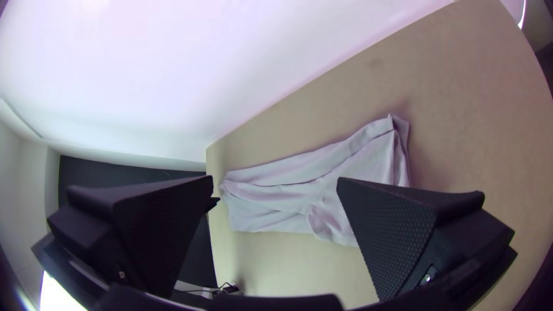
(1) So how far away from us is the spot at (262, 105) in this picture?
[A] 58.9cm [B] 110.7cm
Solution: A
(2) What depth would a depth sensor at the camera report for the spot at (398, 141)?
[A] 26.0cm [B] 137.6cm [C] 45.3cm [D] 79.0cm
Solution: A
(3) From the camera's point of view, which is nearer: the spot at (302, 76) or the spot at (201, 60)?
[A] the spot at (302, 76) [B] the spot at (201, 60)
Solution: B
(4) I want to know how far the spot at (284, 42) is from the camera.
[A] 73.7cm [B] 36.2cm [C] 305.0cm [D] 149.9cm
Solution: B
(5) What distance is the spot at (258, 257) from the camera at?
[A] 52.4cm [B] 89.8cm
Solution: A
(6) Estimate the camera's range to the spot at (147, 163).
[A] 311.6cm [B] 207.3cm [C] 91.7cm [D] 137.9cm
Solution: D
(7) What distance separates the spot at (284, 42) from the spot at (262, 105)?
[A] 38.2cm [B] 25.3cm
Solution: B
